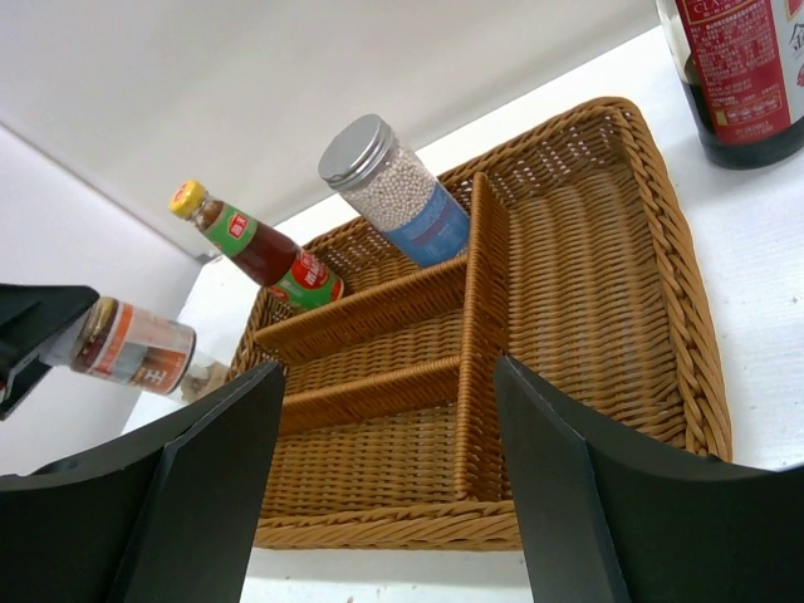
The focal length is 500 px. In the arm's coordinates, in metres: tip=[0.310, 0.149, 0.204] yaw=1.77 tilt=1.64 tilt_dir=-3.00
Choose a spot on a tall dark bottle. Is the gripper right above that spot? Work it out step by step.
Tall dark bottle: pixel (738, 49)
Where the gripper would land: (605, 532)
Error right in the image ≈ 0.164 m
Error up in the image ≈ 0.184 m
Image right, in the arm's axes = (cos(yaw), sin(yaw)) = (cos(1.77), sin(1.77)) = (-0.198, 0.980)
Image up, in the arm's axes = (-sin(yaw), cos(yaw)) = (-0.980, -0.198)
Move = error right × image right + error up × image up = 0.164 × (-0.198, 0.980) + 0.184 × (-0.980, -0.198) = (-0.213, 0.124) m
Goal = tip + move = (0.310, 0.149) + (-0.213, 0.124) = (0.097, 0.273) m
Distance to move = √((-0.213)² + 0.124²) = 0.246 m
Lined up (within 0.02 m)? 0.246 ≥ 0.02, so no
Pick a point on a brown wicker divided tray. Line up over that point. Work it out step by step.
Brown wicker divided tray: pixel (609, 319)
Where the gripper would land: (605, 532)
Error right in the image ≈ 0.041 m
Error up in the image ≈ 0.120 m
Image right, in the arm's axes = (cos(yaw), sin(yaw)) = (cos(1.77), sin(1.77)) = (-0.198, 0.980)
Image up, in the arm's axes = (-sin(yaw), cos(yaw)) = (-0.980, -0.198)
Move = error right × image right + error up × image up = 0.041 × (-0.198, 0.980) + 0.120 × (-0.980, -0.198) = (-0.126, 0.016) m
Goal = tip + move = (0.310, 0.149) + (-0.126, 0.016) = (0.184, 0.165) m
Distance to move = √((-0.126)² + 0.016²) = 0.127 m
Lined up to begin with (within 0.02 m)? 0.127 ≥ 0.02, so no
